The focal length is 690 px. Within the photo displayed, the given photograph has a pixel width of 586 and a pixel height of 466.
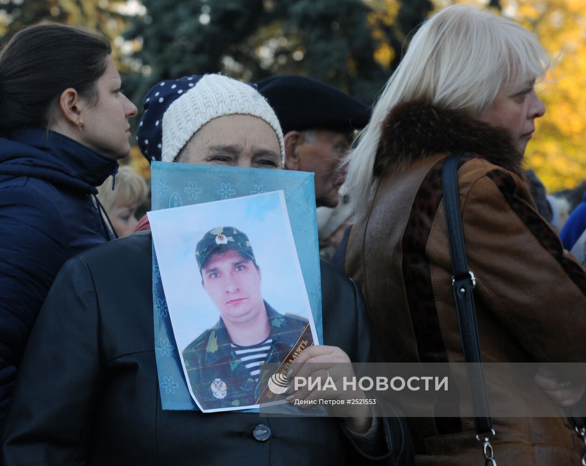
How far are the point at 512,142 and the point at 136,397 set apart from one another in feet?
5.01

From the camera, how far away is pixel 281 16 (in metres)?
10.4

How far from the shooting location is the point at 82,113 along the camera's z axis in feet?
7.87

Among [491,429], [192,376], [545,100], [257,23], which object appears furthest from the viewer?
[545,100]

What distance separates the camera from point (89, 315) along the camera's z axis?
5.80ft

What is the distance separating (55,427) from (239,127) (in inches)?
39.3

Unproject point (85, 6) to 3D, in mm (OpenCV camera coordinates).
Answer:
(-3770, -4108, 12547)

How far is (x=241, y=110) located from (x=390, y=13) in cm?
902

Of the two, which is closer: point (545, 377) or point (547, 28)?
point (545, 377)

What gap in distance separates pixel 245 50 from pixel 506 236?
9.10 meters

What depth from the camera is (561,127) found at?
665 inches

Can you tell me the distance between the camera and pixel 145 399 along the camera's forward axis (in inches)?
69.1

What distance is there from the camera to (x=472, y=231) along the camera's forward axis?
2154 millimetres

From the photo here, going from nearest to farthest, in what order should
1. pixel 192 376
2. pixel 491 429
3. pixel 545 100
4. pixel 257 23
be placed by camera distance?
pixel 192 376, pixel 491 429, pixel 257 23, pixel 545 100

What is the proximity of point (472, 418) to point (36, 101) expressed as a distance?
5.77 feet

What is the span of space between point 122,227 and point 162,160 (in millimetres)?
2458

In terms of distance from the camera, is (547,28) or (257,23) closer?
(257,23)

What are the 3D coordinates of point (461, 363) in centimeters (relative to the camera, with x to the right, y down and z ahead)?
(53, 41, 216)

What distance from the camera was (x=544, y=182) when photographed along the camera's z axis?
17031mm

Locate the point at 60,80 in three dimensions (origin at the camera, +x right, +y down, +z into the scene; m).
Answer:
(-0.79, -0.52, 2.36)

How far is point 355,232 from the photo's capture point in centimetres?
272

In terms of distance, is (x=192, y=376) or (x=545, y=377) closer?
(x=192, y=376)

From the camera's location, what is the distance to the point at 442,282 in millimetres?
2180
